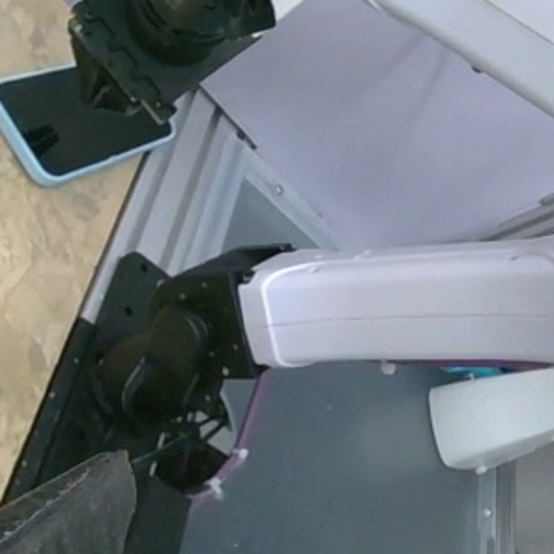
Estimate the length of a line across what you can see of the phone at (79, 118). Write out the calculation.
Actual size ~ 7.8 cm
Edge pixels: (60, 67), (98, 168)
Apparent size = sqrt((98 - 60)**2 + (168 - 67)**2) = 108 px
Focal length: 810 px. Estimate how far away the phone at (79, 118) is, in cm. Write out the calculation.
Distance from the camera = focal length * actual size / apparent size = 810 * 7.8 / 108 = 58.5 cm
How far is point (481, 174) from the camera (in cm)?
74.4
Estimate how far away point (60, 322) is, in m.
0.522
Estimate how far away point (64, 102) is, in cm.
56.3
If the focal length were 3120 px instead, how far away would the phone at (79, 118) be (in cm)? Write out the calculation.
Distance from the camera = focal length * actual size / apparent size = 3120 * 7.8 / 108 = 225.3 cm
